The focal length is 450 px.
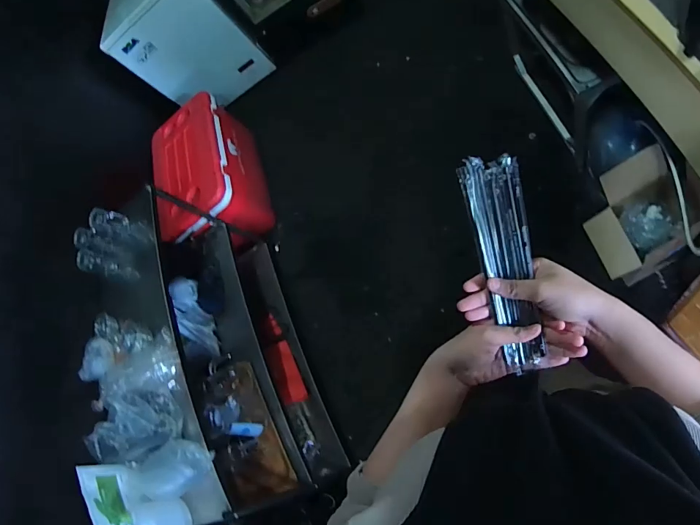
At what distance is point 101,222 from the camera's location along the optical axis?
1256 millimetres

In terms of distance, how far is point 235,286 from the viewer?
1559 millimetres

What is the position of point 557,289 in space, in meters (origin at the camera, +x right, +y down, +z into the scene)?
(0.195, 0.028, 0.394)

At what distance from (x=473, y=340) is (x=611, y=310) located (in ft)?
0.470

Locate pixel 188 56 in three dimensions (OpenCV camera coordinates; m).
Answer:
(-0.852, -0.966, 1.967)

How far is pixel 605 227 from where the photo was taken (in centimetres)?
102.1

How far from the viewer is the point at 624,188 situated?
993 mm

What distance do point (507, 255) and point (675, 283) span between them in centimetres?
109.2

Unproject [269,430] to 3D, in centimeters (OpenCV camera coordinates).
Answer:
(-28.0, 53.3, 137.1)

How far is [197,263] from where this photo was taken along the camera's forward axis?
1605 millimetres

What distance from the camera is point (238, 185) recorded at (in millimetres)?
1734

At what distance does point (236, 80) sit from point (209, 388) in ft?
5.276

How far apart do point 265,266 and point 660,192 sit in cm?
149.3

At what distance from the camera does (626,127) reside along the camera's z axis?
1009 millimetres

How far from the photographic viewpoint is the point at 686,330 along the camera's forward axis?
36.21 inches

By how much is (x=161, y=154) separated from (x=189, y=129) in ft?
0.606

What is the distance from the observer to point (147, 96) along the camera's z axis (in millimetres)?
2488
